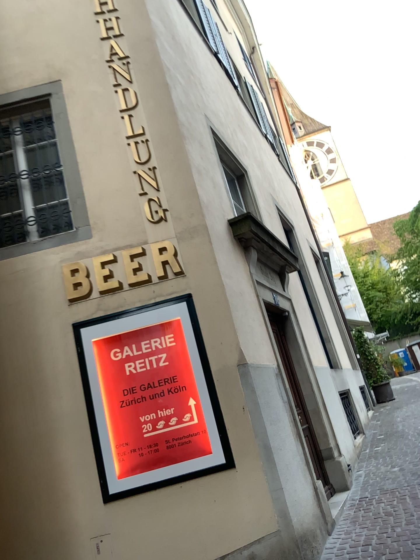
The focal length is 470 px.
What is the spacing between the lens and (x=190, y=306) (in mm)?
4027

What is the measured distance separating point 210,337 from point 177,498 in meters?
1.27

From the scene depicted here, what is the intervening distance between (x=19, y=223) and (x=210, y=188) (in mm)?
1905

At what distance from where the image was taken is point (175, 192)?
14.3 ft

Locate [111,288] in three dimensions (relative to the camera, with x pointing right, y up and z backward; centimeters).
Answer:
(-87, -9, -411)

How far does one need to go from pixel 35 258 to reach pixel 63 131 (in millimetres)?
1315

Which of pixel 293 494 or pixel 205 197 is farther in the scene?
pixel 205 197

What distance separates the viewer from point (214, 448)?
12.2ft

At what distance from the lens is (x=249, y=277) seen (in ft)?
16.1

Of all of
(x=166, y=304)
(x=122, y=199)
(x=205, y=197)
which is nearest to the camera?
(x=166, y=304)

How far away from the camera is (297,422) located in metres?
4.78

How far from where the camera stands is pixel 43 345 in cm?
398

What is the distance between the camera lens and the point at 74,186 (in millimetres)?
4445

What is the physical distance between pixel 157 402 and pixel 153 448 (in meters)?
0.36

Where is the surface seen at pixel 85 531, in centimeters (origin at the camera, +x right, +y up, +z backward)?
(-95, -192, -356)

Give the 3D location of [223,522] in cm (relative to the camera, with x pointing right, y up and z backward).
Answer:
(9, -185, -356)

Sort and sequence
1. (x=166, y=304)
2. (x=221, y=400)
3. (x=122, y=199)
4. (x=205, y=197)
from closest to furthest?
(x=221, y=400)
(x=166, y=304)
(x=122, y=199)
(x=205, y=197)

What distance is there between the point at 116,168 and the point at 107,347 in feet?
5.55

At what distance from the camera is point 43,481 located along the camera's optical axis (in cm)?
368

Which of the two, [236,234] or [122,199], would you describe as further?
[236,234]

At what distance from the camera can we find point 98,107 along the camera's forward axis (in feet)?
15.4

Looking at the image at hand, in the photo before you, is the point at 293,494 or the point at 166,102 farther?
the point at 166,102

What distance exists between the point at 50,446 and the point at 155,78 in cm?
367
